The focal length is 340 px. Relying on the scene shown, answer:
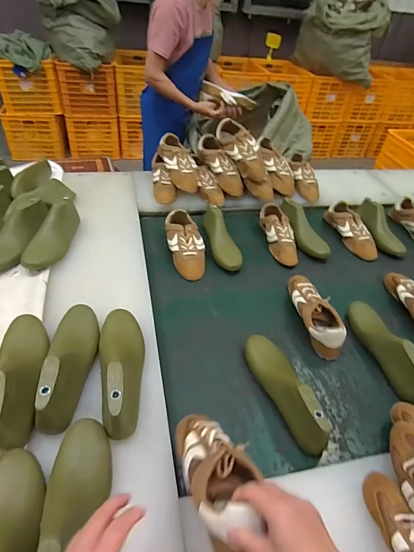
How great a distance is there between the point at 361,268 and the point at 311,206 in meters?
0.323

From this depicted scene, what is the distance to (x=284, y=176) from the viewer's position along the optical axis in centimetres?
122.1

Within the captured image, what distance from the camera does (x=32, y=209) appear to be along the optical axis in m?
0.912

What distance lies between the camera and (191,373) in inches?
28.92

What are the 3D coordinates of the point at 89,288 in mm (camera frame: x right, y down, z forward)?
(-276, 29, 806)

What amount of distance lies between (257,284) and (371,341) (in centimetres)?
31.6

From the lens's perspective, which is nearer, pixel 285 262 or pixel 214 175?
pixel 285 262

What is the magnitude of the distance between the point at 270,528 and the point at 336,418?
0.404 m

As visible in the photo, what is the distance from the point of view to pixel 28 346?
2.139 ft

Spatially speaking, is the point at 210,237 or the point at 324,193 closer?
the point at 210,237

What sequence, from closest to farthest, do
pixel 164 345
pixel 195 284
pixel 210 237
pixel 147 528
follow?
pixel 147 528 → pixel 164 345 → pixel 195 284 → pixel 210 237

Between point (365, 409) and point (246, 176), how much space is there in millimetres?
787

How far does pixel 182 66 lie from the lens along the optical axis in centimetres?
154.5

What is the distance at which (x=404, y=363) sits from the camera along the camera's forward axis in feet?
2.350

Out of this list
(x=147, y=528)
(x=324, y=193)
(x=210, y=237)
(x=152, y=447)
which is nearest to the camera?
(x=147, y=528)

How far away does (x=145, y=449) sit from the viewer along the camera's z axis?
22.55 inches

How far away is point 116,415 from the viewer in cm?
53.3

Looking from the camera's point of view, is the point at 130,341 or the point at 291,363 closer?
the point at 130,341

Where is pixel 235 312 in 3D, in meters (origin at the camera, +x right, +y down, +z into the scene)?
(0.073, 0.092, 0.874)

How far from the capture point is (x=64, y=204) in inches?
36.46

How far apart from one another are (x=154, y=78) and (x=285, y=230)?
0.941 metres

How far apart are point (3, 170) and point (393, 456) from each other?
48.43 inches

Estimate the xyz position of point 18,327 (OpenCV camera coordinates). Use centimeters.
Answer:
(-37.5, 10.2, 68.5)
